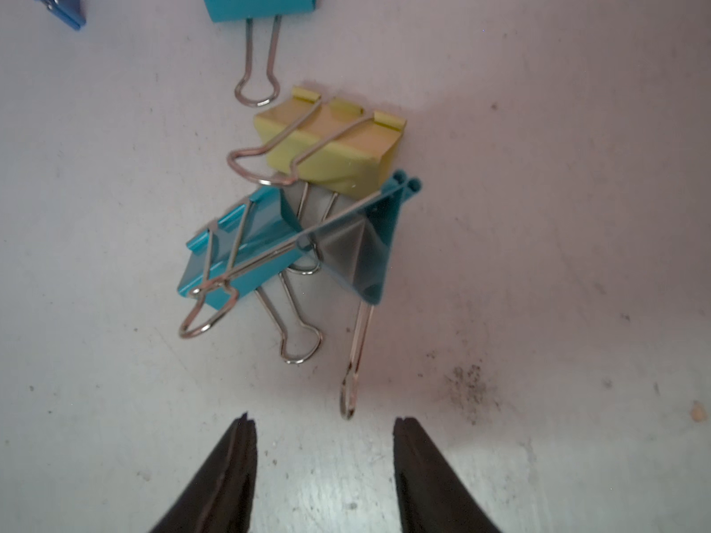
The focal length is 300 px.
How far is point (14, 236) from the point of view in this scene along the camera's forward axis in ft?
0.492

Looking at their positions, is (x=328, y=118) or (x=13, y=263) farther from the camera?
(x=13, y=263)

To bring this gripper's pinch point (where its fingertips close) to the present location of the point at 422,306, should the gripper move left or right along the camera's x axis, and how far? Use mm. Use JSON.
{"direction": "right", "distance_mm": 33}

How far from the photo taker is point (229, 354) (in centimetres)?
13.2

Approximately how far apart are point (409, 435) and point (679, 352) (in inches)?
3.89

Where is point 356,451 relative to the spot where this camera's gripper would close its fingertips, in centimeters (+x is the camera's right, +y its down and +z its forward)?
(0.7, 2.0, 2.8)

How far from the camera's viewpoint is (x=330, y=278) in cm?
12.6

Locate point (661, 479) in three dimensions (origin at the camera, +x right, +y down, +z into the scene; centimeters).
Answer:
(10.2, 6.7, 11.0)

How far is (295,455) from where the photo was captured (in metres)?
0.127

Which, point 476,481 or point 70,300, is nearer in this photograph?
point 476,481

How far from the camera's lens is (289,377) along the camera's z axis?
128mm

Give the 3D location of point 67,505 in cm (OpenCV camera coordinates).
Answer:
(-14.9, 11.5, 14.1)

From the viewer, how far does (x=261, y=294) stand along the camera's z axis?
130mm

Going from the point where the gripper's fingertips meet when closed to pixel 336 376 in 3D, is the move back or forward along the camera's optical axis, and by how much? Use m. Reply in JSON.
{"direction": "forward", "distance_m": 0.030}

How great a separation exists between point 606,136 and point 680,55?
3.3 centimetres

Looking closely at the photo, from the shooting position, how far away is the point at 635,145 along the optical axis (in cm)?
11.3

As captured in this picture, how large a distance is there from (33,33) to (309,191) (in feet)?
0.613

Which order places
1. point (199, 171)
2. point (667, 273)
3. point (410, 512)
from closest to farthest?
point (410, 512)
point (667, 273)
point (199, 171)

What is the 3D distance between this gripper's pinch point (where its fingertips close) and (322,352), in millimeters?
36

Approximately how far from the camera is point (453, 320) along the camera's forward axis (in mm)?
120

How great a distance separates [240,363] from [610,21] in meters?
0.190

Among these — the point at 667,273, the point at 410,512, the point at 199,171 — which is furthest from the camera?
the point at 199,171

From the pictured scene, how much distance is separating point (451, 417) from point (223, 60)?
17.6 cm

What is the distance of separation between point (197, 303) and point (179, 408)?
0.160ft

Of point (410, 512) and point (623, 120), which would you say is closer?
point (410, 512)

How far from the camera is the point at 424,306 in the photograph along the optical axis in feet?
0.398

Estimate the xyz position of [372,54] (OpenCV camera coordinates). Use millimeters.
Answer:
(7, -83, 126)
